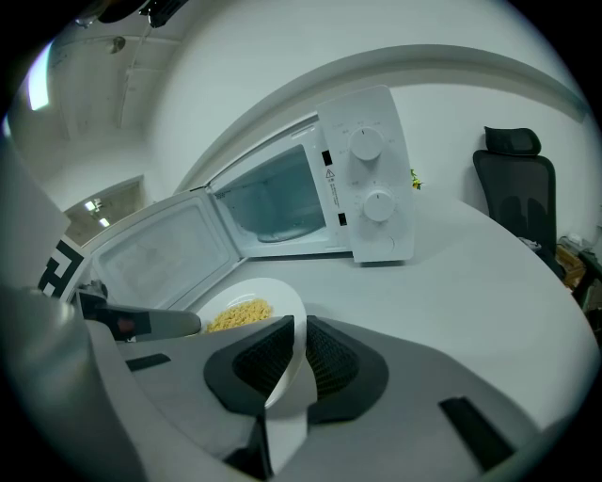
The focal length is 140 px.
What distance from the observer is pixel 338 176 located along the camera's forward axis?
0.180 meters

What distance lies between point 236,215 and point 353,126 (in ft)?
1.285

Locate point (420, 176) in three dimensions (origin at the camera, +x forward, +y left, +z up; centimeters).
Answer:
(61.2, -67.1, 38.1)

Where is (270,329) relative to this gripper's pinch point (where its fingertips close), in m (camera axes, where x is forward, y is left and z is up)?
(-0.023, 0.013, -0.003)

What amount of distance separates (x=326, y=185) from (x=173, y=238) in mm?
360

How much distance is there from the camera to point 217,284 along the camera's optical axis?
35.3 centimetres

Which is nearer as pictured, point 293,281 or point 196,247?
point 293,281

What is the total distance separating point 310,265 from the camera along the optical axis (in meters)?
0.307

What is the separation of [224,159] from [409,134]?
1417 mm

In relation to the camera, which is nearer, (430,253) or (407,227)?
(407,227)

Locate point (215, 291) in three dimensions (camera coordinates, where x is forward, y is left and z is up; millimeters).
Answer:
(324, 219, -120)

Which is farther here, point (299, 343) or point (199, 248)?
point (199, 248)

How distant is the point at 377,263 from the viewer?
0.238 metres

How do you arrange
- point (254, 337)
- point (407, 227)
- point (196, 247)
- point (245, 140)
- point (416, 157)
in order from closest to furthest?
point (254, 337), point (407, 227), point (196, 247), point (416, 157), point (245, 140)

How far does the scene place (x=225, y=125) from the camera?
77.8cm

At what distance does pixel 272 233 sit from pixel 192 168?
1445 millimetres

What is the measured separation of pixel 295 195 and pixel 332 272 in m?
0.379

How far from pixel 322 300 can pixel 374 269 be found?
0.106 meters

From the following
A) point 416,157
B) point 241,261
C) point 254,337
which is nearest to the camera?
point 254,337

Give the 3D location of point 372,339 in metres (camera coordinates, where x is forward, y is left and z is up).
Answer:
(0.068, -0.040, -0.054)

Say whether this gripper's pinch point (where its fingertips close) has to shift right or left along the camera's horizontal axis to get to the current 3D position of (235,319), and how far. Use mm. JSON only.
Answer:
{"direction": "left", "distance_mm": 63}

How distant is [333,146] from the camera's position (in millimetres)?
161

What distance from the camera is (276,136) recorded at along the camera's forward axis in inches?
8.20

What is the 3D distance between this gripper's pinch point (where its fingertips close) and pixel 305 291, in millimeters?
138

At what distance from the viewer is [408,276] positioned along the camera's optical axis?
0.187 metres

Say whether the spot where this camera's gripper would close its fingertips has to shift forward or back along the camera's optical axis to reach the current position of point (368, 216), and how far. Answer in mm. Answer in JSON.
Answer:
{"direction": "forward", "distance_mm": 66}

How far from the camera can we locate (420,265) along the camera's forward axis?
192mm
